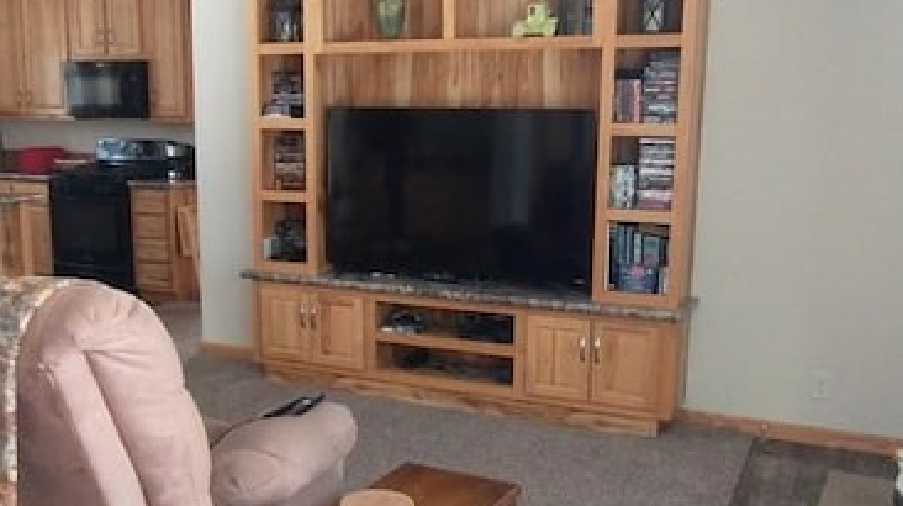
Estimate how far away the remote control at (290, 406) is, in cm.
273.2
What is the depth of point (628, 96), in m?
4.387
